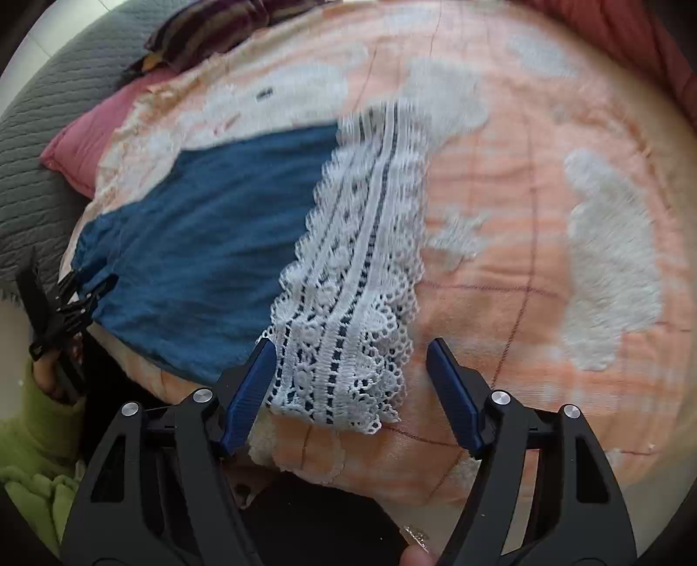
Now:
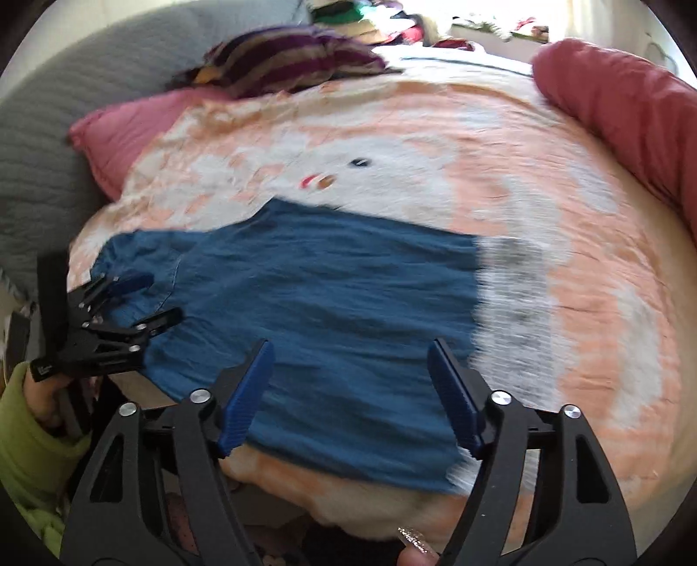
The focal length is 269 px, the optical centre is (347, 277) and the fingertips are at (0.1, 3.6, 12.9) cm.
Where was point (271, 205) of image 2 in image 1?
[179, 158]
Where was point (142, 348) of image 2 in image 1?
[89, 309]
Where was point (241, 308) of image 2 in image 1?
[150, 250]
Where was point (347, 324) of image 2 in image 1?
[208, 240]
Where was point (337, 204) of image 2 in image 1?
[230, 137]
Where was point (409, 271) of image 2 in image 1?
[265, 174]
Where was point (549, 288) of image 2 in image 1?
[448, 158]
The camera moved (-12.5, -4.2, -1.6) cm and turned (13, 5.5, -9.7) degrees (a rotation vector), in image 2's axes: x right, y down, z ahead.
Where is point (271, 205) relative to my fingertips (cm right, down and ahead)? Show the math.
In image 1: (179, 158)
Lens distortion: too large to triangulate
Depth ~ 29.0 cm
Right of the camera ~ -8.7 cm
Down from the camera ~ -8.2 cm
From the fingertips = (right, down, depth) - fingertips = (-8.7, -8.2, 29.0) - (0.1, 3.6, 12.9) = (-8.8, -11.8, 16.1) cm
Between the fingers? no
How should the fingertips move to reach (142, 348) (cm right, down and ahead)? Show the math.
In image 1: (89, 309)
Lens distortion: too large to triangulate
Depth ~ 15.8 cm
Right of the camera ~ -15.9 cm
Down from the camera ~ 5.5 cm
From the fingertips = (right, down, depth) - fingertips = (-15.9, 5.5, 15.8) - (0.1, 3.6, 12.9) = (-16.0, 1.9, 2.9) cm
Between the fingers? no
